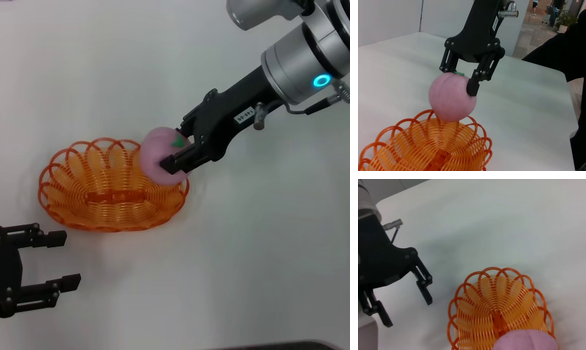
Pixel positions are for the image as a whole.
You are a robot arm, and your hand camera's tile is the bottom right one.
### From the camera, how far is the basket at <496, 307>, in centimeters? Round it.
Estimated at 30 centimeters.

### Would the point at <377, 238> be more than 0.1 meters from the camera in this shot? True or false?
True

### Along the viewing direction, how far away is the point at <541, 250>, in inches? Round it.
It's 14 inches away.

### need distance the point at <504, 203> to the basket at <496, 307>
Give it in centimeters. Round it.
It comes to 26 centimeters.

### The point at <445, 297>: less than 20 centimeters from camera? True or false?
False

